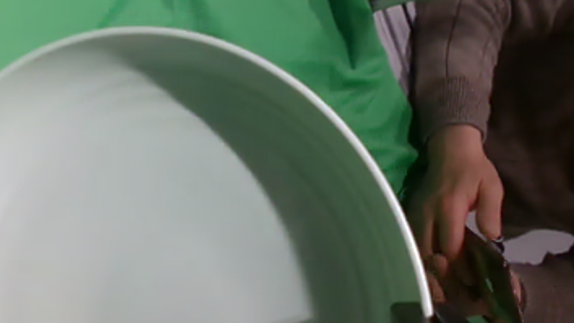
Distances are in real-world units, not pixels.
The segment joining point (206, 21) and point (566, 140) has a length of 617 mm.
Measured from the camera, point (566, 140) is 995 mm away.
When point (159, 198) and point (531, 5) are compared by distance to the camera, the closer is point (159, 198).
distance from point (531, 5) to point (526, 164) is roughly 249 mm
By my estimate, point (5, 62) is 454 mm from the camera.
